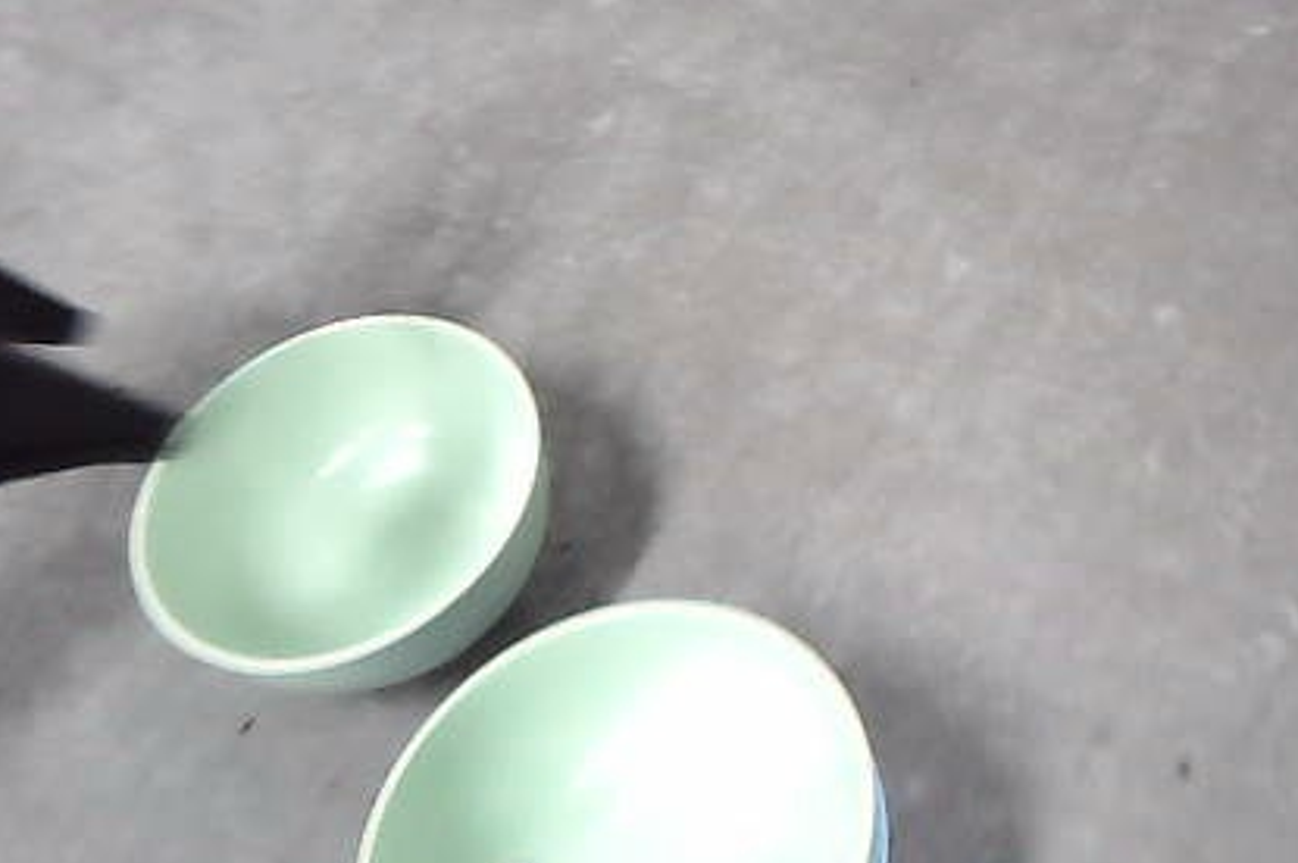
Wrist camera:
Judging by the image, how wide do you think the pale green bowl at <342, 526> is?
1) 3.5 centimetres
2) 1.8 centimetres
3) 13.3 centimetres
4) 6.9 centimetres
3
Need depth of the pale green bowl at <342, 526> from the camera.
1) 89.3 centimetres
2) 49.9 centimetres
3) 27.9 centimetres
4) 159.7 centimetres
2
